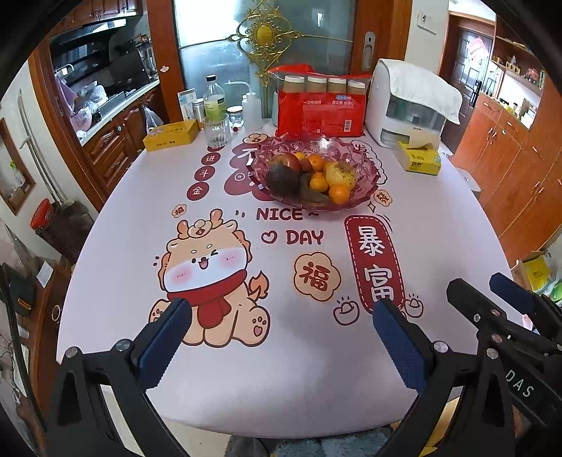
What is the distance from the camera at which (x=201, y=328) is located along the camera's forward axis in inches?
11.73

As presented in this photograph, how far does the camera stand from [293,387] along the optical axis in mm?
250

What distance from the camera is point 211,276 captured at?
350mm

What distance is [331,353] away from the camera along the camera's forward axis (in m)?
0.28

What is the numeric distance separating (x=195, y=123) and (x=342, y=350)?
29.66 inches

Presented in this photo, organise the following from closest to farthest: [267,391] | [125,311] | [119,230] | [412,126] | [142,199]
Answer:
[267,391] → [125,311] → [119,230] → [142,199] → [412,126]

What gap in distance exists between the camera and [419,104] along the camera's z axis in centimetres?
45.2

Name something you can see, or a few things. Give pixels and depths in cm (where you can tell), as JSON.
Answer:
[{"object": "dark avocado", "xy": [283, 181], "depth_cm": 37.0}, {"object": "yellow pear", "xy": [340, 172], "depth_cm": 39.4}, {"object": "red apple", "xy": [285, 162]}, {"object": "pink glass fruit bowl", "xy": [365, 169]}, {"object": "white dispenser", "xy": [411, 105], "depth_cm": 46.3}, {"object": "yellow tin", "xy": [170, 135], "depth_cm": 57.5}]

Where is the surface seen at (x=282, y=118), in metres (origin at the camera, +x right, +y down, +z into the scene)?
(0.007, -0.338, 0.546)

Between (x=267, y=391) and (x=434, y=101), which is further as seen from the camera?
(x=434, y=101)

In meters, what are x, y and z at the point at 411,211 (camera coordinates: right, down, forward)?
(0.313, -0.064, 0.441)

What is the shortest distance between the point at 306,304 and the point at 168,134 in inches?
25.50

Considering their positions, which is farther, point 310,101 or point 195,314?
point 310,101

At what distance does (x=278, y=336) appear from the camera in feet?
0.97

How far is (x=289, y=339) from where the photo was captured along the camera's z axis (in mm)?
292

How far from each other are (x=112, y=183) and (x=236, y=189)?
4.292ft

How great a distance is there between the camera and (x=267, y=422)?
219mm

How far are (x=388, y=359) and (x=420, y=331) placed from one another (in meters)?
0.27
